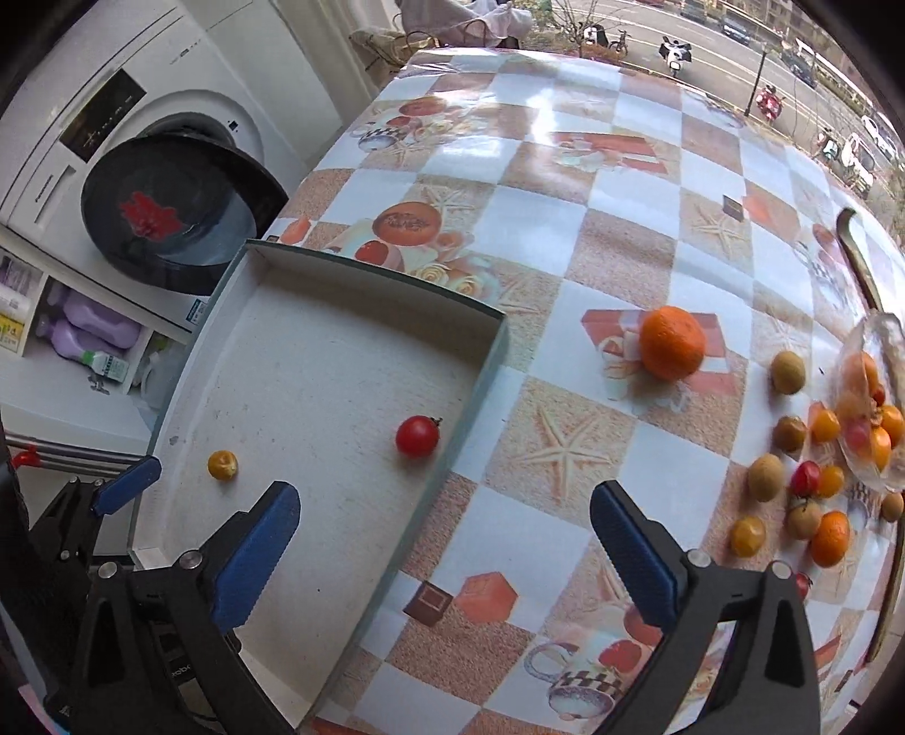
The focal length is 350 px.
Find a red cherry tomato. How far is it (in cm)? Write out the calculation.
Position in the image: (419, 432)
Edge pixels: (396, 435), (439, 437)
Apparent size = √((439 − 396)² + (437 − 435)²) = 43 px
True size ≈ 2.2 cm
Depth = focal length × true size ÷ apparent size = 350 × 2.2 ÷ 43 = 17.9 cm
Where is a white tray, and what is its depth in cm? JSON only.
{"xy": [315, 353], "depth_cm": 21.6}
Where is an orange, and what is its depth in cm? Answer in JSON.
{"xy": [671, 343], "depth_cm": 14.1}
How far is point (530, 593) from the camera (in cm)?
15.6
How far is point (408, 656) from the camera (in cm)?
15.9
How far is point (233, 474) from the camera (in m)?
0.207
